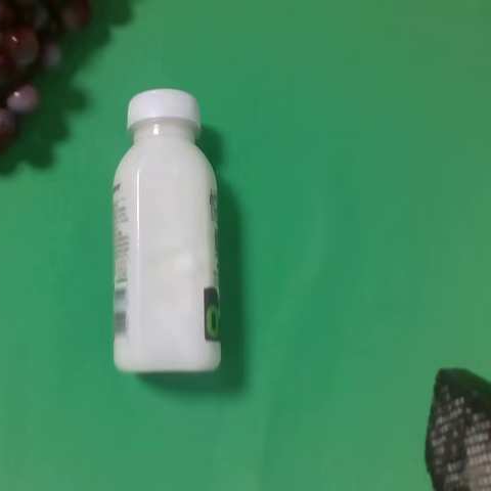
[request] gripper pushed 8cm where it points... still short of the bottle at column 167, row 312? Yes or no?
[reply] Yes.
